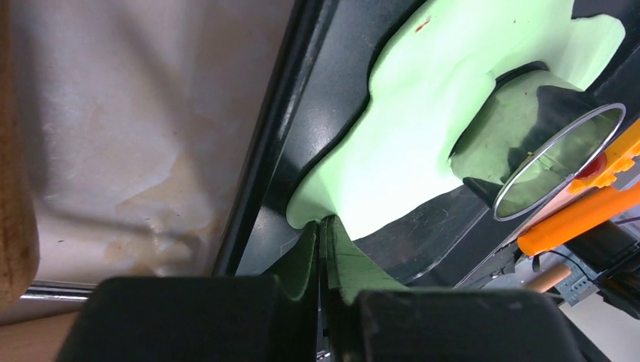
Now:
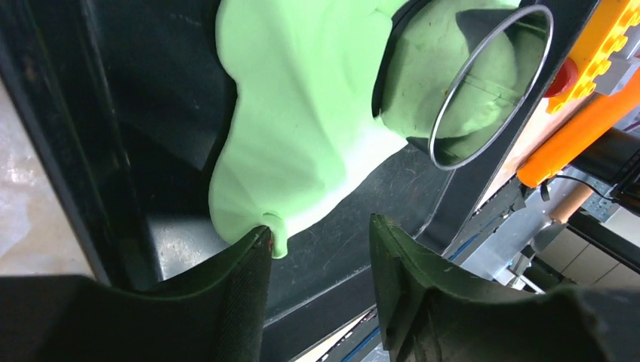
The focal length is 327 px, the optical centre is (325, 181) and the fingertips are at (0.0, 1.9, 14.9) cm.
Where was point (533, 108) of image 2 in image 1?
[566, 185]
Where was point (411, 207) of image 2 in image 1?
[430, 246]
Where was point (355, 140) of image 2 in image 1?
[422, 172]
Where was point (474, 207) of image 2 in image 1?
[483, 260]
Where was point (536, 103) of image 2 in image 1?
[570, 181]
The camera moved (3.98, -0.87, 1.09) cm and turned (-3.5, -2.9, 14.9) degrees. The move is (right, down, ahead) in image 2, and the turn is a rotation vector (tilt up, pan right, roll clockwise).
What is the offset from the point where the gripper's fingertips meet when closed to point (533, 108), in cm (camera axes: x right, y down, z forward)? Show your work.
Same point in image 1: (566, 185)
Lens distortion: small
With the camera's turn undone = (566, 185) rotated by (3.5, 2.9, -14.9) degrees = (584, 98)
Parallax in x = 584 − 533 = 51 px
Pixels from centre = 584 − 325 = 259 px
Depth = (focal length × move right − pixels from centre × move ahead) / parallax = (327 × 3.98 − 259 × 1.09) / 51 = (1301.46 − 282.31) / 51 = 1019.15 / 51 = 20.0 cm
Right of the camera ≈ 12.9 cm
Down from the camera ≈ -4.5 cm
From the fingertips = (right, down, depth) − fingertips = (12.9, -4.5, 20.0) − (0.0, 1.9, 14.9) = (12.9, -6.4, 5.1) cm
Between the fingers? no
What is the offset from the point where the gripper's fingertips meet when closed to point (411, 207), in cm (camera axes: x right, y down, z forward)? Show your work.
Same point in image 1: (430, 246)
Lens distortion: small
With the camera's turn undone = (430, 246) rotated by (3.5, 2.9, -14.9) degrees = (458, 195)
Parallax in x = 458 − 411 = 47 px
Pixels from centre = 458 − 325 = 133 px
Depth = (focal length × move right − pixels from centre × move ahead) / parallax = (327 × 3.98 − 133 × 1.09) / 47 = (1301.46 − 144.97) / 47 = 1156.49 / 47 = 24.6 cm
Right of the camera = (x − centre x) × depth / focal length = (411 − 325) × 24.6 / 327 = 6.5 cm
Down from the camera = (y − centre y) × depth / focal length = (207 − 181) × 24.6 / 327 = 2.0 cm
From the fingertips = (right, down, depth) − fingertips = (6.5, 2.0, 24.6) − (0.0, 1.9, 14.9) = (6.5, 0.1, 9.7) cm
Between the fingers? no
